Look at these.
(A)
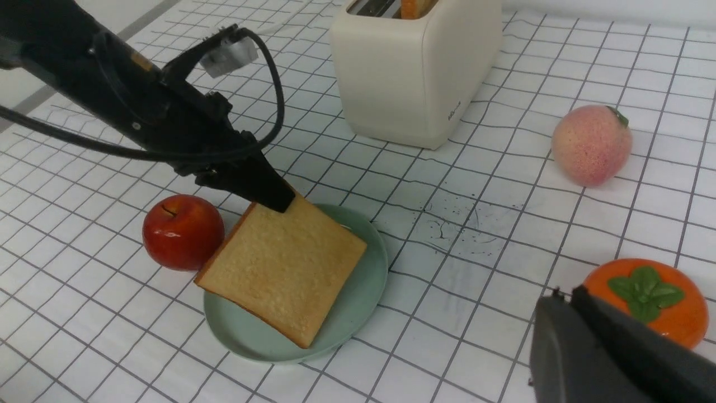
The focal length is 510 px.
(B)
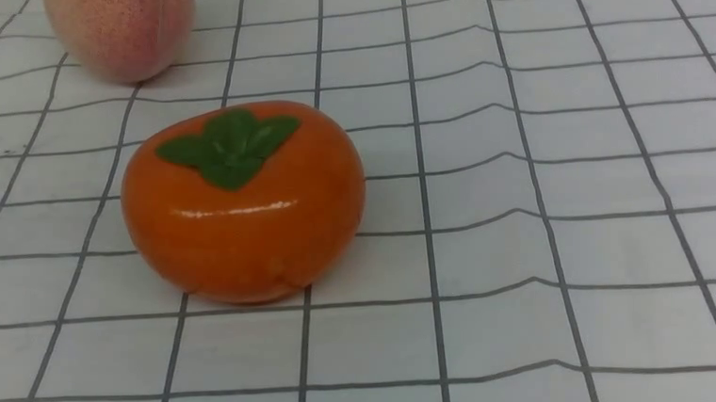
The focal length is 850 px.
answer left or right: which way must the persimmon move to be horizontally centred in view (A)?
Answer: left
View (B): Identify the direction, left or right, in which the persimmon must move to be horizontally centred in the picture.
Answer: right
